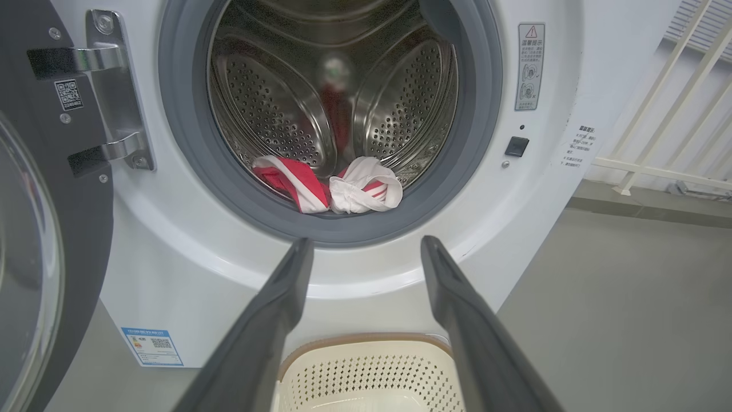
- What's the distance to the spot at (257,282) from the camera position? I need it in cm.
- 38.2 centimetres
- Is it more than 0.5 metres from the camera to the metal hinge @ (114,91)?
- no
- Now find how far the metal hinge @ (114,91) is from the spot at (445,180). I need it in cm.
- 33.9 centimetres
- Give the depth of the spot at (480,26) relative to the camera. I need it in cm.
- 24.5 centimetres
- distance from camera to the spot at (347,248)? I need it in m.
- 0.384 metres
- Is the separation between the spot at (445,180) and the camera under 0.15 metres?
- no
